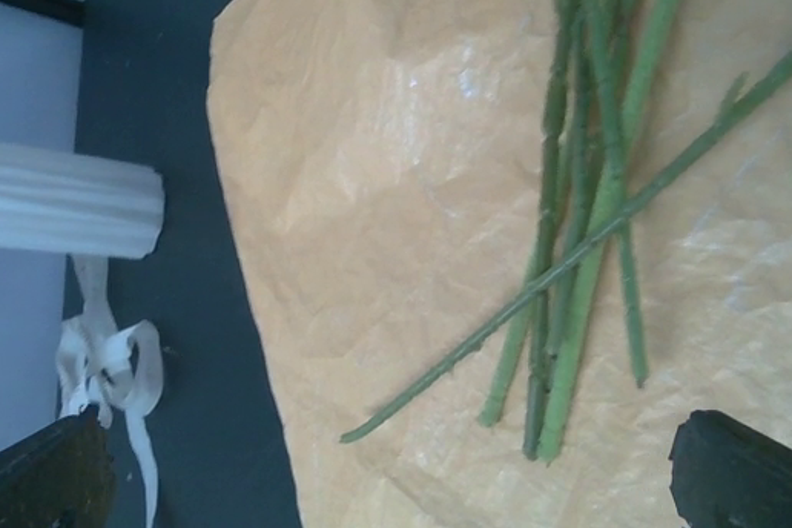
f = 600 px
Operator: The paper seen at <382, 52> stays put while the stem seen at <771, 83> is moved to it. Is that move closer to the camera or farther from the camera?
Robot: farther
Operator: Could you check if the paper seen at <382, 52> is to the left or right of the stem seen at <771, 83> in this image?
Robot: left
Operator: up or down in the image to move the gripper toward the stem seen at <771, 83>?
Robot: up
